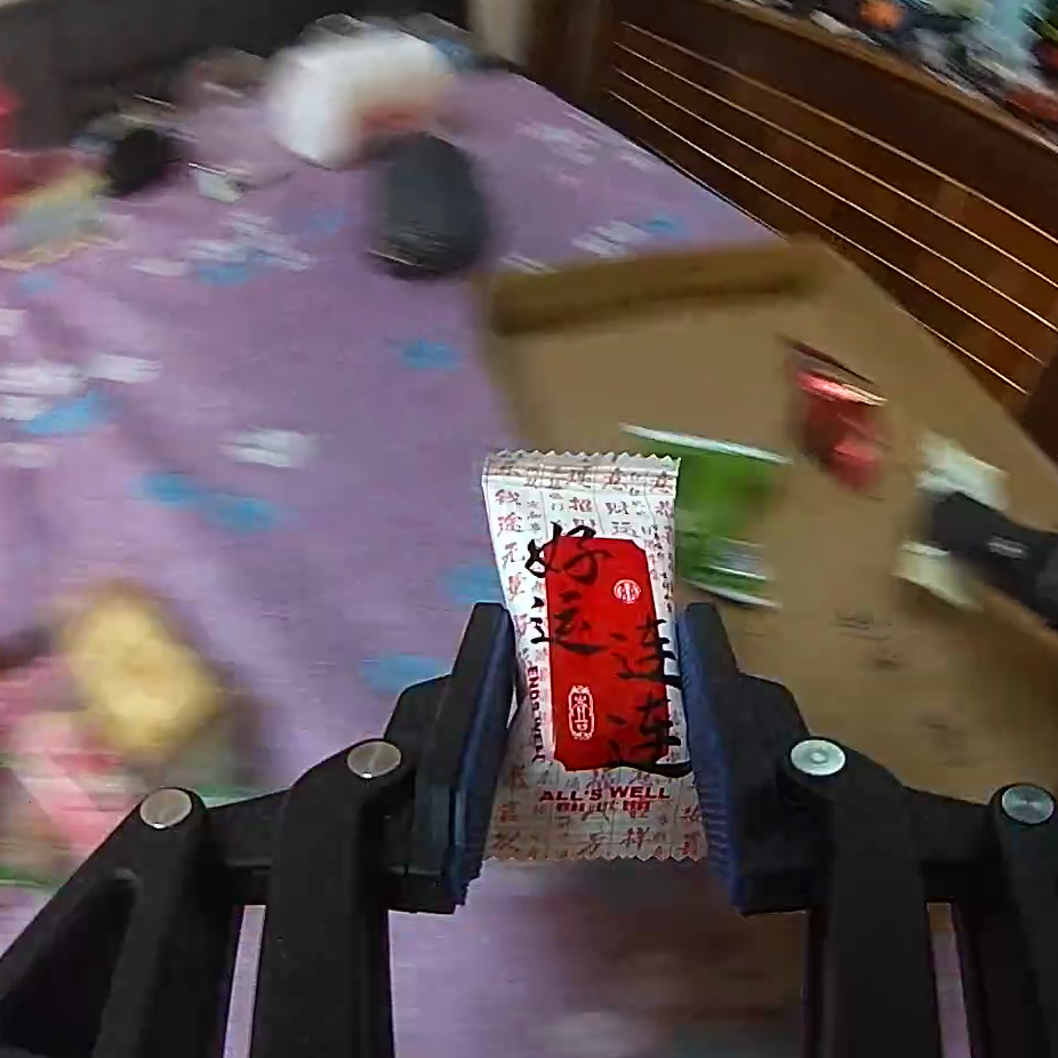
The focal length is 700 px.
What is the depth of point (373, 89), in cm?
43.6
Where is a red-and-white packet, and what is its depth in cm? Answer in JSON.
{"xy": [584, 529], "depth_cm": 12.8}
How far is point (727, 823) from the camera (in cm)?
7.2
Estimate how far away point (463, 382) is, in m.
0.32
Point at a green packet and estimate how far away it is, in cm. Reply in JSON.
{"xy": [723, 488], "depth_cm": 24.1}
